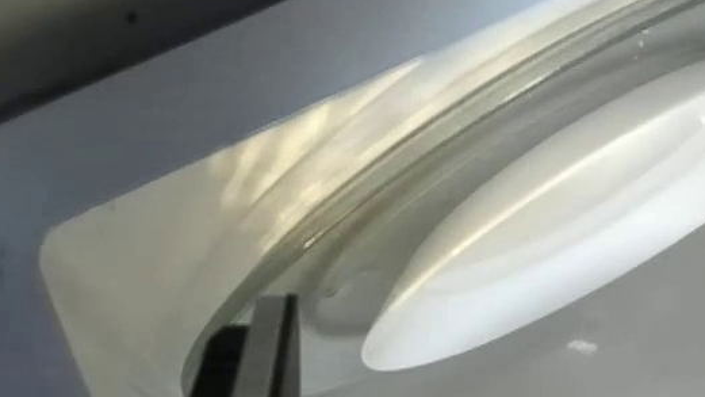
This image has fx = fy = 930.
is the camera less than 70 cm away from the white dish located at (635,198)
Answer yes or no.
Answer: Yes.
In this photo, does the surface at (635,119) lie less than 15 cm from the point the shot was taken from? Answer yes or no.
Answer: No.
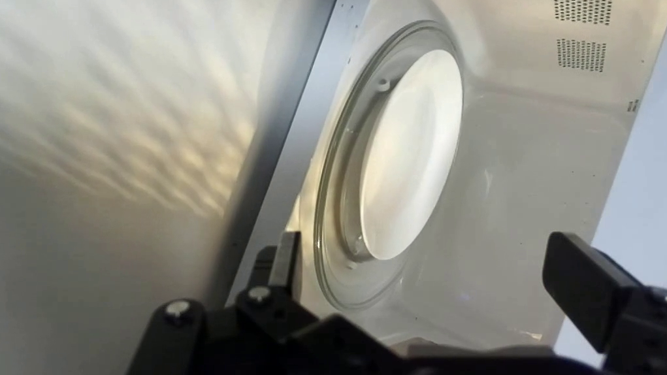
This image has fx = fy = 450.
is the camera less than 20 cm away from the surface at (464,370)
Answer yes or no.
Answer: Yes.
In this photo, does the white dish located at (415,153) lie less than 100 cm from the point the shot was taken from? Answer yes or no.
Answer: Yes.
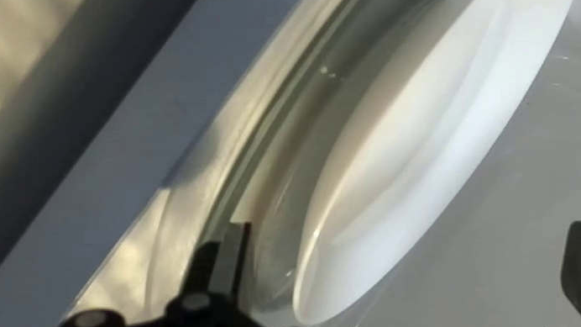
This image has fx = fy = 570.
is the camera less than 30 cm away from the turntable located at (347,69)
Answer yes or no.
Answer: Yes.
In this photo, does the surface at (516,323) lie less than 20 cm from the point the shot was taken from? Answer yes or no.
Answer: No.
